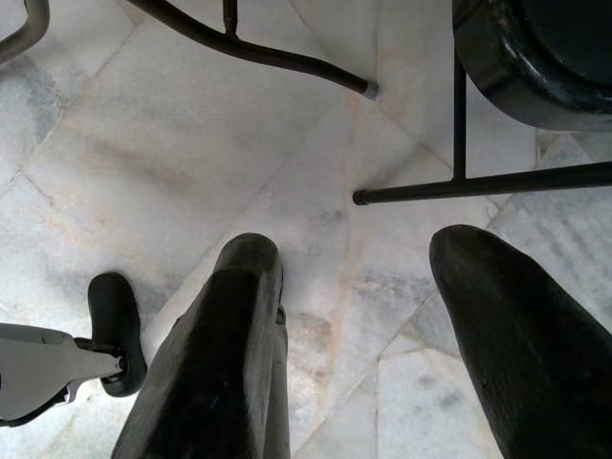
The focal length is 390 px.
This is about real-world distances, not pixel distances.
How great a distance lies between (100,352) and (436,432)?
531 millimetres

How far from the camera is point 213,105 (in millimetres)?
613

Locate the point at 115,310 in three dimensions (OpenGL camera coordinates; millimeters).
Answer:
(-295, -127, -577)

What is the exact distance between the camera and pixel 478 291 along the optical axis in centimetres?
7.8

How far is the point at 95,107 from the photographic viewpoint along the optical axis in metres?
0.610

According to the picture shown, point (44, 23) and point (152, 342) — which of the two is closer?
point (44, 23)

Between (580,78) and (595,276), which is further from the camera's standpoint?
(595,276)

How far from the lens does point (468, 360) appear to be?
8.3cm

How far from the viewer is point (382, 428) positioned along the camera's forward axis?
630mm

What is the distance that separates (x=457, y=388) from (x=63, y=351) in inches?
22.42

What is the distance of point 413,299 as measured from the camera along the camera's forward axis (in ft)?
2.058

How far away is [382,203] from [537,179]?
0.216 metres

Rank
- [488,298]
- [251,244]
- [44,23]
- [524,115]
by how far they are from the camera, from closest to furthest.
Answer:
[488,298]
[251,244]
[524,115]
[44,23]

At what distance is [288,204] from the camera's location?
2.035ft

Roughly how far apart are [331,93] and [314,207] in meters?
0.188

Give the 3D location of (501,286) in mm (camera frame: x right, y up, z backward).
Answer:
(36, -11, -72)

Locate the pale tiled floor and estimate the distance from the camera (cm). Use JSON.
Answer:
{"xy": [143, 143], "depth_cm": 61.3}

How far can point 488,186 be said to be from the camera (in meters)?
0.430
